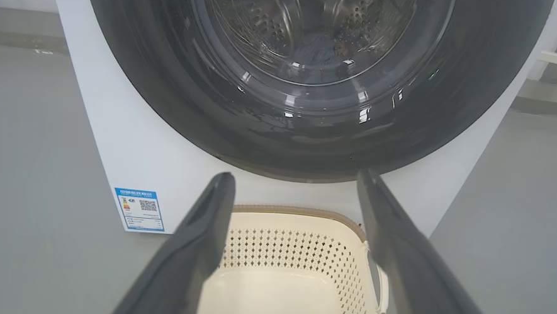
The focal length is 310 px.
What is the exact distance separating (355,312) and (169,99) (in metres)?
0.392

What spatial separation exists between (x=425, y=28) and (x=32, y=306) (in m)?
0.669

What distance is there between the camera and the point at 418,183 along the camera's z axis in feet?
1.594

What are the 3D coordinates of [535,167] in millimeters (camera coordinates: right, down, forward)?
(818, 38, 900)

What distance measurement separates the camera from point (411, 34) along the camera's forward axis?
34.2 cm

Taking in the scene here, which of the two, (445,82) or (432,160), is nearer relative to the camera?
(445,82)

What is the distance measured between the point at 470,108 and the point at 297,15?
0.782 feet

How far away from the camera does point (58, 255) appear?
1.814ft

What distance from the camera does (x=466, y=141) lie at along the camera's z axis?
0.430 metres

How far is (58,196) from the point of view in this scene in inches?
25.17

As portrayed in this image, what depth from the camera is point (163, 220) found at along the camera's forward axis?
0.556 m

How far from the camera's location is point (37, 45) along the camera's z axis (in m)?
0.961

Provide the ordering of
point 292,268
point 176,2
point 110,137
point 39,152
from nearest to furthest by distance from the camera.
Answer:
1. point 176,2
2. point 110,137
3. point 292,268
4. point 39,152

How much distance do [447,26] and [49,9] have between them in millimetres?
1258

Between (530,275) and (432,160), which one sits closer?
(432,160)

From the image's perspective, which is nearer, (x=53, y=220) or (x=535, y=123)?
(x=53, y=220)

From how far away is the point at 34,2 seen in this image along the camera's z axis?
3.384 feet

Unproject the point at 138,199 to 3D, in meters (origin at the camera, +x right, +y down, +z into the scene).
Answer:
(-0.225, 0.068, 0.525)

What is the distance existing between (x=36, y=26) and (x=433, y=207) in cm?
125.3

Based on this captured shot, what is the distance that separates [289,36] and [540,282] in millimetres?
678

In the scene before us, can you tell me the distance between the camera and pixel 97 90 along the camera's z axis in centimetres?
39.7

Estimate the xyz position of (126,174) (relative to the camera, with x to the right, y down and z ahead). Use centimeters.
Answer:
(-22.9, 2.6, 48.8)

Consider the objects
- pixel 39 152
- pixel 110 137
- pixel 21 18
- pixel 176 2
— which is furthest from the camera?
pixel 21 18
